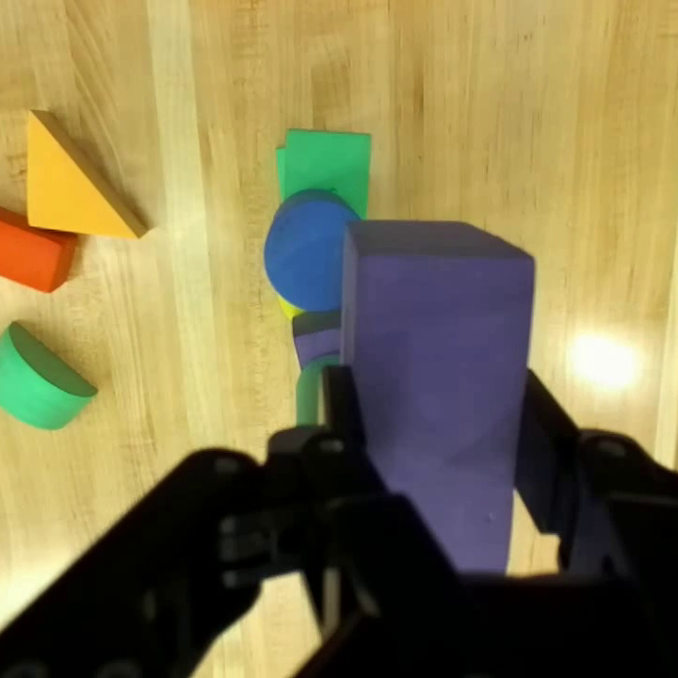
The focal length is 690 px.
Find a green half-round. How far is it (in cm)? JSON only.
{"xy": [30, 381], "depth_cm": 47.7}
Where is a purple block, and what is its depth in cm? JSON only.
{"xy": [434, 329], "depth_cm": 15.2}
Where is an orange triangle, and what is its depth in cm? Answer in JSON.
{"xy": [73, 188], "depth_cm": 44.8}
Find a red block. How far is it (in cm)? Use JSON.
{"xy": [5, 245], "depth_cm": 45.2}
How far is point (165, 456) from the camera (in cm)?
54.2
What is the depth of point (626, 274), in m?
0.531
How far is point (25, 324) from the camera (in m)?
0.508
